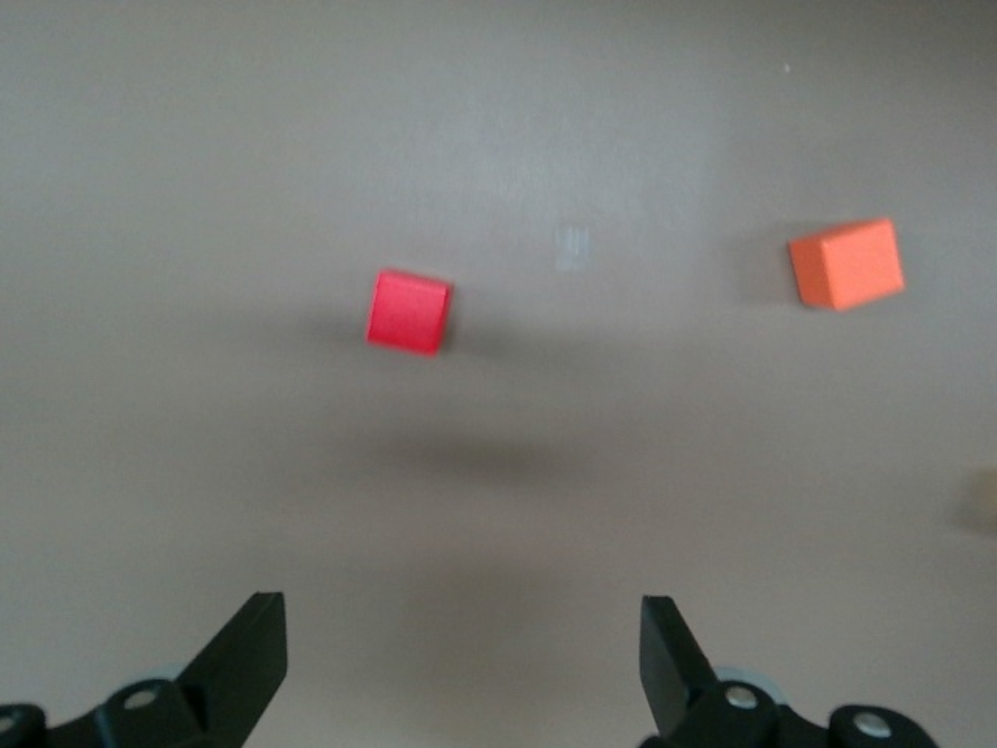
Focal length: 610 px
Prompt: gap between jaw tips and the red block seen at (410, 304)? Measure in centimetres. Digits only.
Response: 28.8

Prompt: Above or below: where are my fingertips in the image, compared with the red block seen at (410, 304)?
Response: below

